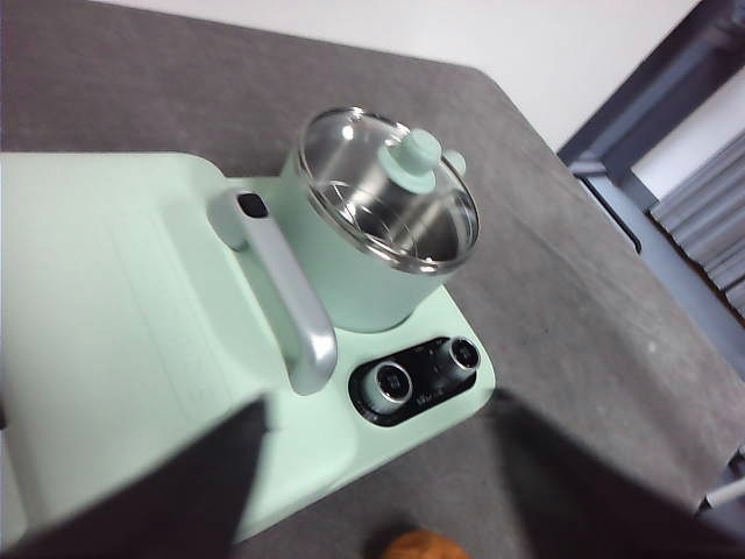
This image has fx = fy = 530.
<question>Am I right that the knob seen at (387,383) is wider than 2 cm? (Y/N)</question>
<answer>Y</answer>
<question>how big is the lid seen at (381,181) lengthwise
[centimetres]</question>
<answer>~15.1 cm</answer>
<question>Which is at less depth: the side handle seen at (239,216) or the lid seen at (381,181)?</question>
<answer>the side handle</answer>
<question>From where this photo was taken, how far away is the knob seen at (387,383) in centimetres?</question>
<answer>~37.3 cm</answer>
